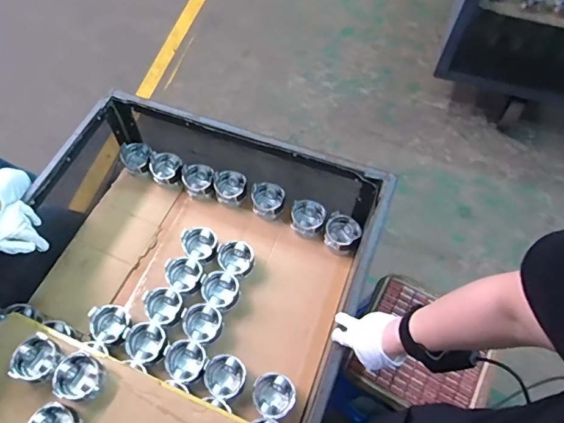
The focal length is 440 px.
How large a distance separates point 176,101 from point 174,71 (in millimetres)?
192

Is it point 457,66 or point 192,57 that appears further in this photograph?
point 192,57

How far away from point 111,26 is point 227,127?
169.1 cm

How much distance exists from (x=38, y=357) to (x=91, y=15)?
2.077 meters

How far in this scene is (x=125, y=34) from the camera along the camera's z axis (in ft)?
7.503

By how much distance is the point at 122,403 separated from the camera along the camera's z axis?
84.1cm

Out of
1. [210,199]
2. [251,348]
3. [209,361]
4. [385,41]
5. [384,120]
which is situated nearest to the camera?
[209,361]

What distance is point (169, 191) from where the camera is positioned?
120.7cm

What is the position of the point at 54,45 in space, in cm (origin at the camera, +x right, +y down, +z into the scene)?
(-122.1, -88.9, 224.8)

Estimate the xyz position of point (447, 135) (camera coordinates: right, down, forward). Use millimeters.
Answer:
(717, -332, 1950)

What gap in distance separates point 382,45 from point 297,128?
0.682 meters

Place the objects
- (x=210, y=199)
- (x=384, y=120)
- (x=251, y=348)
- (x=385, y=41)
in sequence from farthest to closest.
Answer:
(x=385, y=41)
(x=384, y=120)
(x=210, y=199)
(x=251, y=348)

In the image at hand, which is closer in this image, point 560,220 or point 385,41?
point 560,220

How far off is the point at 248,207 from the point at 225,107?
3.090 feet

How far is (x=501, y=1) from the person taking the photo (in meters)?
1.591

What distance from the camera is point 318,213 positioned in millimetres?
1141

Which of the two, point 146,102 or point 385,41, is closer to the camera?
point 146,102

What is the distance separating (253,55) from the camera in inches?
85.93

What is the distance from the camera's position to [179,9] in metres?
2.388

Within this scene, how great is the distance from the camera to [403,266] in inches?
64.33

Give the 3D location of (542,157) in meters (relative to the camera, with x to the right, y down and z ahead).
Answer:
(1.092, -0.226, 1.911)

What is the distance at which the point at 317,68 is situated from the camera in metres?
2.147

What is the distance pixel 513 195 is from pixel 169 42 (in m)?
1.727
